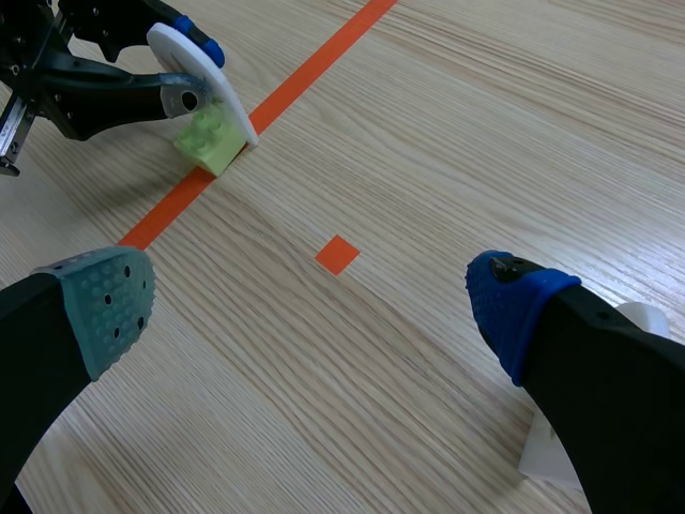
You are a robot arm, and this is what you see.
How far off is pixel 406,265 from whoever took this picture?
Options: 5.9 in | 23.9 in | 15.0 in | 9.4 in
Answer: 9.4 in
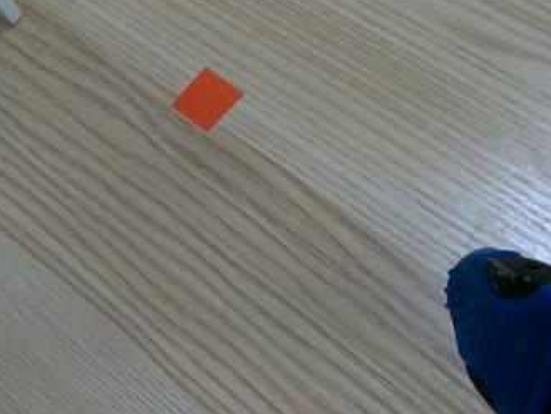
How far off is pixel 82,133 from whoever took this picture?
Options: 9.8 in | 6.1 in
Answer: 9.8 in
